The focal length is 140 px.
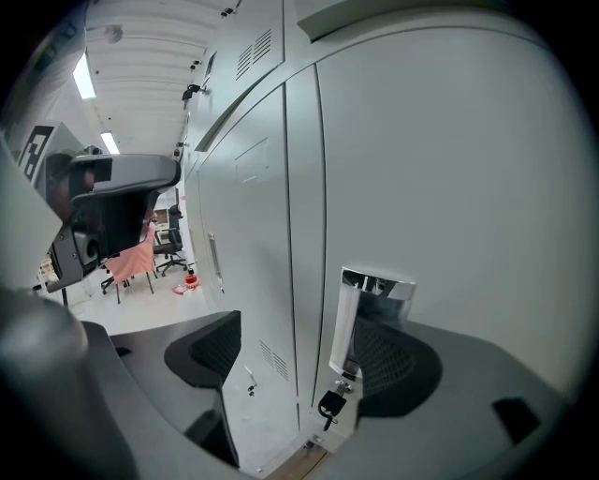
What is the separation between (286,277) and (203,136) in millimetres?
274

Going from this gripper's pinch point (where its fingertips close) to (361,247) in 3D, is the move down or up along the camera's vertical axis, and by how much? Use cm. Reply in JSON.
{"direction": "up", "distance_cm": 5.1}

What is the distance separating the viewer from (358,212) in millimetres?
72

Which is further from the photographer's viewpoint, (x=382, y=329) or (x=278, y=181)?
(x=278, y=181)

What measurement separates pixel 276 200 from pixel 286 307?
0.101 meters

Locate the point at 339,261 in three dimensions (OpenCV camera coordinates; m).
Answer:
(0.027, 0.011, 0.087)

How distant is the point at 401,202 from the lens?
0.188 feet

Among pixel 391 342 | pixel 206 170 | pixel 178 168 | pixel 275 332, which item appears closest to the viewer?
pixel 391 342

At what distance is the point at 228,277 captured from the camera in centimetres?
23.0

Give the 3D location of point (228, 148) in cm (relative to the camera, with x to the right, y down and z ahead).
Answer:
(-8.7, -12.3, 15.3)

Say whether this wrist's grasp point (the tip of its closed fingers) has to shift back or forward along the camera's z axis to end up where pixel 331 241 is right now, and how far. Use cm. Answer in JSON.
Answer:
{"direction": "back", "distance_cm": 1.9}

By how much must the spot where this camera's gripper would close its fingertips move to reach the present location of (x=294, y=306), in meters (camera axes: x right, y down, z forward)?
(0.005, 0.005, 0.019)

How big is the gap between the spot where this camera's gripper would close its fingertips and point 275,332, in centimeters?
8.3

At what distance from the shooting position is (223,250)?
0.732 ft

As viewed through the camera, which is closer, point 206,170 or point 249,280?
point 249,280

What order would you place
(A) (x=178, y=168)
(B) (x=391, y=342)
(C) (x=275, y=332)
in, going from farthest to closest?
(C) (x=275, y=332)
(A) (x=178, y=168)
(B) (x=391, y=342)

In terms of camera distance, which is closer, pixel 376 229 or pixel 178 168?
pixel 376 229

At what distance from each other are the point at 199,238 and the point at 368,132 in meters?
0.420

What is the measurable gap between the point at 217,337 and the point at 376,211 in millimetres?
103

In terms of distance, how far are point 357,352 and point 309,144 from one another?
141 millimetres

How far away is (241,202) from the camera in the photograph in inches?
6.00

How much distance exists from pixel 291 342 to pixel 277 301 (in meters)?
0.055

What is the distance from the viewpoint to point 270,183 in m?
0.113

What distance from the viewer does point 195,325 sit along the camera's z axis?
5.5 centimetres

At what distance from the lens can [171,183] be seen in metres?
0.096

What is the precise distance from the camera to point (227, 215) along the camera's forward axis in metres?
0.183

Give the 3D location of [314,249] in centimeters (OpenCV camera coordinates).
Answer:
(1.2, 0.5, 9.8)
